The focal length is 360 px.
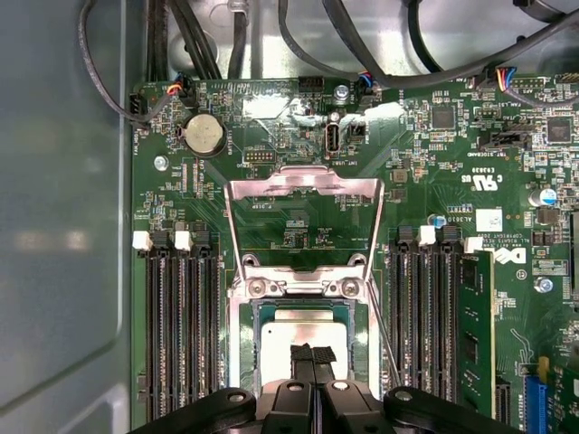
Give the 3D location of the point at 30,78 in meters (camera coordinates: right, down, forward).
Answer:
(-0.090, -0.050, 0.122)

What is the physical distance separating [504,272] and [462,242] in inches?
1.19

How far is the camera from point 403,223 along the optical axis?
0.597 feet

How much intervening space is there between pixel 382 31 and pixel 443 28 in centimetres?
3.4

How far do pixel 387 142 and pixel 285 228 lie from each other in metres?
0.069

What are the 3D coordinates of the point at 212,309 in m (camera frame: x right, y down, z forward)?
(-0.040, 0.045, 0.183)

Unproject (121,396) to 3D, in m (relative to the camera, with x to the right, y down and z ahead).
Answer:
(-0.086, 0.089, 0.181)

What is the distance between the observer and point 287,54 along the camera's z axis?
0.201 m

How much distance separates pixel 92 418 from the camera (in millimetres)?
159

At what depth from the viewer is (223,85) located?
0.188m

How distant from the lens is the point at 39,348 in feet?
0.412

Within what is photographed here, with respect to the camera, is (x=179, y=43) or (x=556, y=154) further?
(x=179, y=43)

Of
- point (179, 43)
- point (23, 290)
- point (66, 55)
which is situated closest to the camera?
point (23, 290)

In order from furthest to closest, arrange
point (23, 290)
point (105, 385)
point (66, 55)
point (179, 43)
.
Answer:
point (179, 43) → point (105, 385) → point (66, 55) → point (23, 290)

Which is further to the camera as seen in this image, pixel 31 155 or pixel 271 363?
pixel 271 363

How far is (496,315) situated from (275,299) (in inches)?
4.41

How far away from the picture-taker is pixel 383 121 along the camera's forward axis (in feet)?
0.604

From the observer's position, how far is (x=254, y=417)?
0.099m

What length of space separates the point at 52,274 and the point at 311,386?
10.3 centimetres

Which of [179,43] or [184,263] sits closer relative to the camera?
[184,263]

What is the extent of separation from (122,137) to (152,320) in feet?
0.313

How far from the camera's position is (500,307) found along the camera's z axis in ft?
0.589

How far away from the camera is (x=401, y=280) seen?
0.179 meters
